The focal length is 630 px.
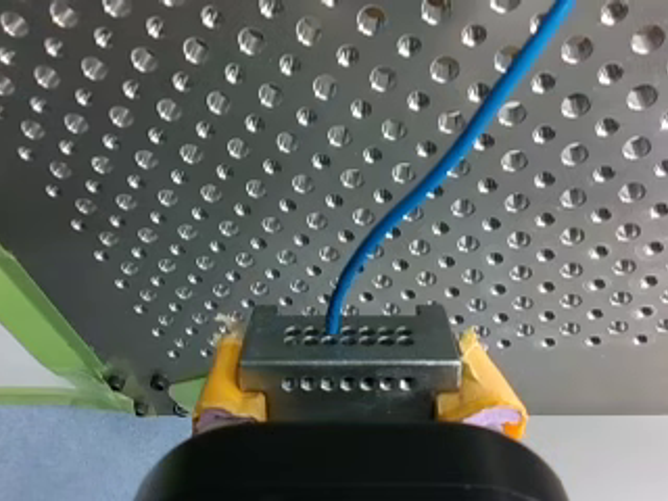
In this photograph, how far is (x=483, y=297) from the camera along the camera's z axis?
28.9cm

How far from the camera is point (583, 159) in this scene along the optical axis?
0.747ft

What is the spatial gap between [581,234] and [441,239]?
5.6 cm

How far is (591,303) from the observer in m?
0.281

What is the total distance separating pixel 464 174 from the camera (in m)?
0.241

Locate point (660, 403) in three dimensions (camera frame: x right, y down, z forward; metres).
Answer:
(0.172, 0.081, 0.330)

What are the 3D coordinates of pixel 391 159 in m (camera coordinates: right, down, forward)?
(0.022, -0.034, 0.238)

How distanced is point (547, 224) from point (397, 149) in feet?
0.231

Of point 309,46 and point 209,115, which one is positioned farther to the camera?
point 209,115

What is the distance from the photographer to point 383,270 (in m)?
0.285

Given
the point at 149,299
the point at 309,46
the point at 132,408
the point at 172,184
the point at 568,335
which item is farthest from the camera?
the point at 132,408

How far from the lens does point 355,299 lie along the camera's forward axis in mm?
303

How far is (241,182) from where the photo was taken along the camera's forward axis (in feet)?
0.843

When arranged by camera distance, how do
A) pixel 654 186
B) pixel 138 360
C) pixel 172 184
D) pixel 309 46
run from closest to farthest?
pixel 309 46 < pixel 654 186 < pixel 172 184 < pixel 138 360

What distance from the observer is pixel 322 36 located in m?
0.207

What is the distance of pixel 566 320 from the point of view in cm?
29.1

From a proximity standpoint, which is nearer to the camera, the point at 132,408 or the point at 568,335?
the point at 568,335

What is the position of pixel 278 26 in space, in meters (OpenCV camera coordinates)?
(-0.018, -0.072, 0.206)

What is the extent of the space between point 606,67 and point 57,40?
185mm

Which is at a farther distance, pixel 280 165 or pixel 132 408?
pixel 132 408

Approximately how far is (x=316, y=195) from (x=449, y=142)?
5.9cm

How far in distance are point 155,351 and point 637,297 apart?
9.99 inches

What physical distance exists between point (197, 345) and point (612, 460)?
0.259 metres
